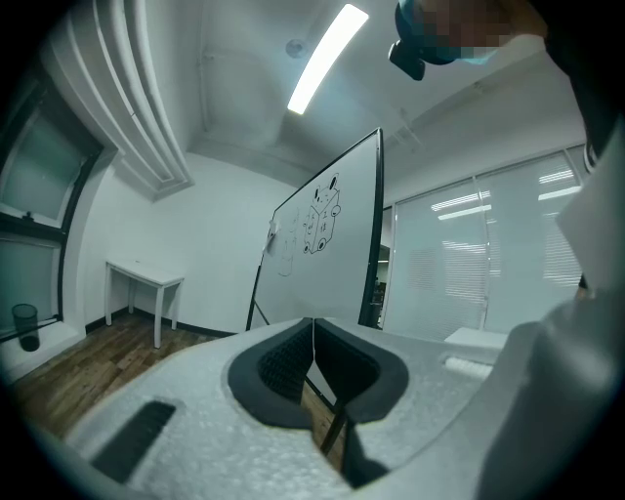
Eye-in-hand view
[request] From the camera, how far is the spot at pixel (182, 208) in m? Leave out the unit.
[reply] 1.62
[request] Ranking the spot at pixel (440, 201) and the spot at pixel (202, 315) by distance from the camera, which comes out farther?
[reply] spot at pixel (202, 315)
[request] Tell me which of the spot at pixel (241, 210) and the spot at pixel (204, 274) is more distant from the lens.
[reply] spot at pixel (241, 210)
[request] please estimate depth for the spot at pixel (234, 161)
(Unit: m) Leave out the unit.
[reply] 2.04
